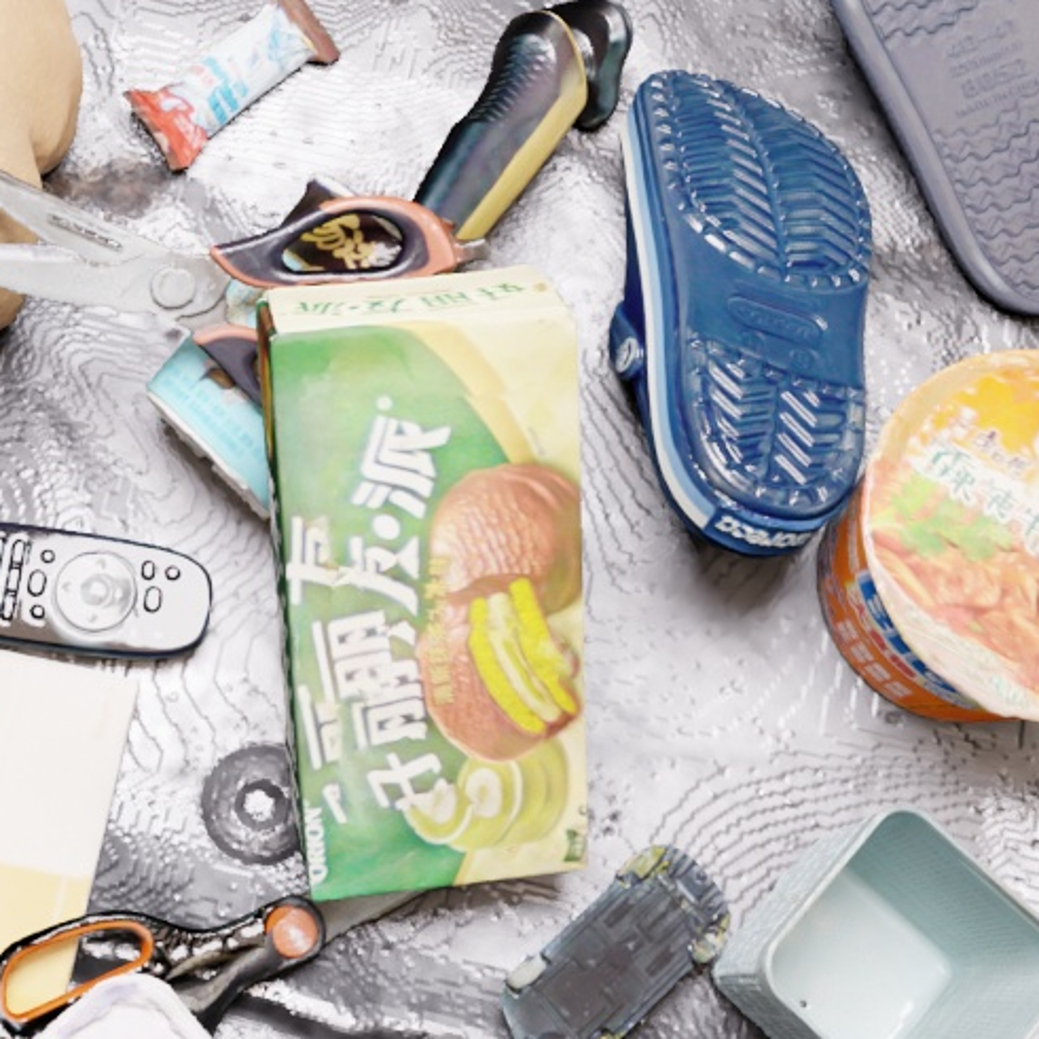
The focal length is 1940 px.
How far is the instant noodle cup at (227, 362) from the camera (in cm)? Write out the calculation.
Edges: (416, 203), (213, 472)
Physical span: about 14.3 cm
Apparent span = sqrt((416 - 213)^2 + (472 - 203)^2) = 337 px
Distance from the camera = focal length * physical span / apparent span = 1940 * 14.3 / 337 = 82.3 cm
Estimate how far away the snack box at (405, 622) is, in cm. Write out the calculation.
Edges: (413, 279), (461, 886)
Physical span: about 23.7 cm
Apparent span = sqrt((461 - 413)^2 + (886 - 279)^2) = 609 px
Distance from the camera = focal length * physical span / apparent span = 1940 * 23.7 / 609 = 75.5 cm
